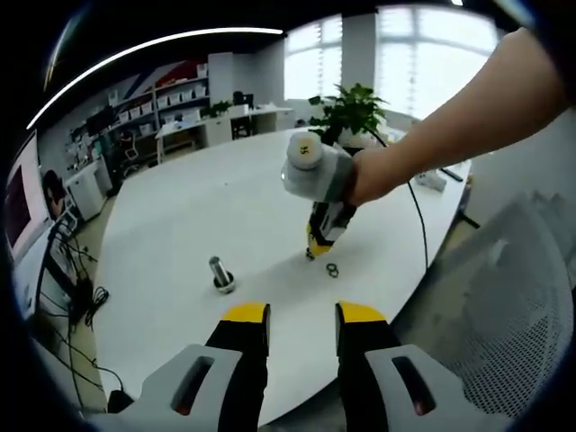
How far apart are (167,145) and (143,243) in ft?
15.68

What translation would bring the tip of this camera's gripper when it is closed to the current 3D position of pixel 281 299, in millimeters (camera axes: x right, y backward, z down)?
(-27, -158, 76)

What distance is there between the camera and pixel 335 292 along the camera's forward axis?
0.29m

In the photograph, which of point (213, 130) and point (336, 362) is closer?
point (336, 362)

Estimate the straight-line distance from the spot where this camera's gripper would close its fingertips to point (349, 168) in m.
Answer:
0.15

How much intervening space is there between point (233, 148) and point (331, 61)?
2.84 meters

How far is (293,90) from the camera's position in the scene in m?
3.31

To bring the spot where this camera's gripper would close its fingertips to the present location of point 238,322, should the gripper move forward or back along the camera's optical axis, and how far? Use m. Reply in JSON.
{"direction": "back", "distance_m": 0.044}

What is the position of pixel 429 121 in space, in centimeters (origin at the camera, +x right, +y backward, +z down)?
(14.5, -15.6, -10.9)

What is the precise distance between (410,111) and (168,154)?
4.73 m

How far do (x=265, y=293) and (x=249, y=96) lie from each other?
3.90 m

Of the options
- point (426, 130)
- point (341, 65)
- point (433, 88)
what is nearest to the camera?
point (426, 130)

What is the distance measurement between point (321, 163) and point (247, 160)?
667 mm

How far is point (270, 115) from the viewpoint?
3.00 m

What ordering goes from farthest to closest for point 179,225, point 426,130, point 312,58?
point 312,58
point 179,225
point 426,130

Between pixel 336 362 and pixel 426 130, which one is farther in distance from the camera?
pixel 336 362

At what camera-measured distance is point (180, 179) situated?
2.148 feet

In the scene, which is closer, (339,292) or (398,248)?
(339,292)

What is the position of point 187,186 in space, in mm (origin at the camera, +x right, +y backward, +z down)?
(-406, -596, -118)

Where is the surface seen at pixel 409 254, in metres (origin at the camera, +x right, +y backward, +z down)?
(0.230, -0.351, 0.073)

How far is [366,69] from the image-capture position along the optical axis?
1.89 m

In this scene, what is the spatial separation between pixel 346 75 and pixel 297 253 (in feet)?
9.55

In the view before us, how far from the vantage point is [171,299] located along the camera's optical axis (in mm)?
260

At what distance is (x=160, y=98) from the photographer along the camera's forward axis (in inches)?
119.88

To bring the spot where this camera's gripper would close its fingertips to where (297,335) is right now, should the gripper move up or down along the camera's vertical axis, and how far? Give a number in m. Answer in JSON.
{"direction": "down", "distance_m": 0.113}

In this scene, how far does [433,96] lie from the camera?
151.0cm

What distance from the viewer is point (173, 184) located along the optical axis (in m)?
0.62
